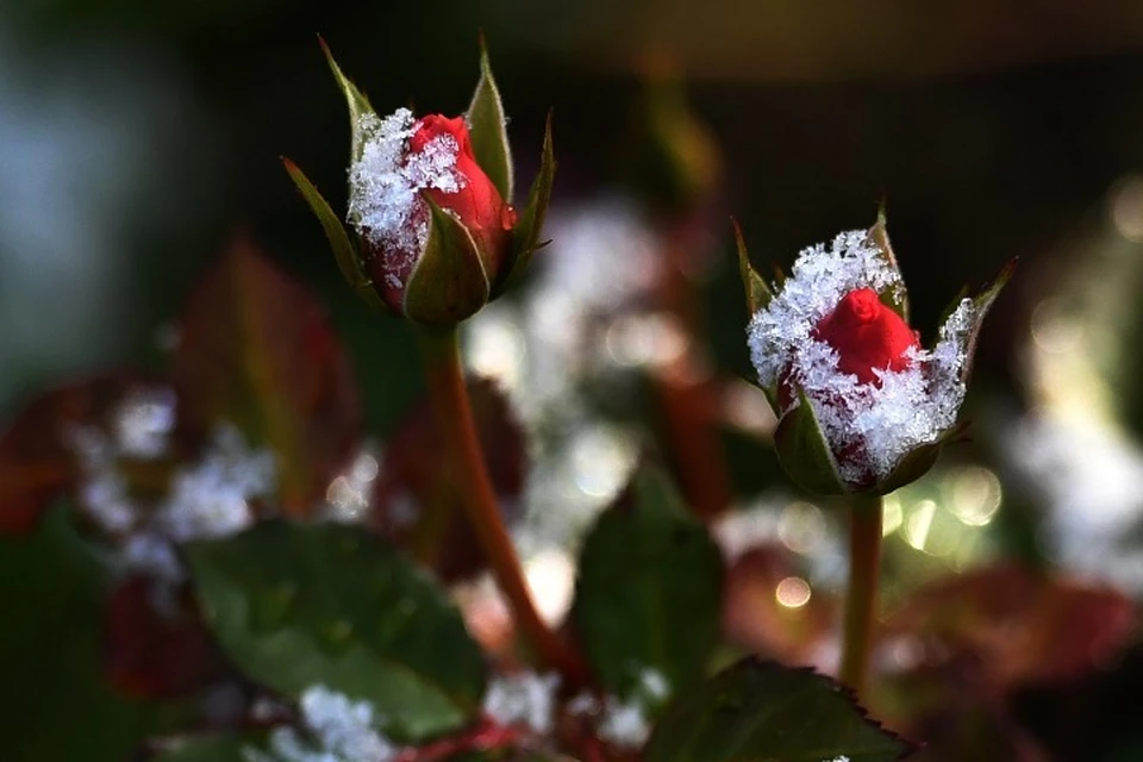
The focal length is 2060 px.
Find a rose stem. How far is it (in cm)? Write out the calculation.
Pixel: (485, 497)
Edge pixels: (423, 330), (568, 680)
Size in the image = sqrt((568 - 423)^2 + (680 - 330)^2) = 379 px
Actual size ≈ 4.0 cm
Distance = focal length * actual size / size in the image = 2060 * 4.0 / 379 = 21.7 cm
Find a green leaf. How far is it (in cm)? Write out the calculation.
Pixel: (342, 623)
Edge pixels: (187, 549), (482, 692)
Size in the image = sqrt((482 - 187)^2 + (692 - 549)^2) = 328 px
Actual size ≈ 3.7 cm
Distance = focal length * actual size / size in the image = 2060 * 3.7 / 328 = 23.2 cm
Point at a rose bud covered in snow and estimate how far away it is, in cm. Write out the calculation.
Pixel: (431, 206)
Edge pixels: (424, 118), (443, 323)
Size in the image = sqrt((443 - 424)^2 + (323 - 118)^2) = 206 px
Actual size ≈ 1.9 cm
Distance = focal length * actual size / size in the image = 2060 * 1.9 / 206 = 19.0 cm
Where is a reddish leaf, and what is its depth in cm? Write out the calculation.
Pixel: (268, 373)
Edge pixels: (216, 266), (325, 487)
Size in the image = sqrt((325 - 216)^2 + (487 - 266)^2) = 246 px
Actual size ≈ 3.2 cm
Distance = focal length * actual size / size in the image = 2060 * 3.2 / 246 = 26.8 cm
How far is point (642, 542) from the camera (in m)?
0.234
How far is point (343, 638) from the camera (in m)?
0.229
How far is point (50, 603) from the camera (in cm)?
34.2
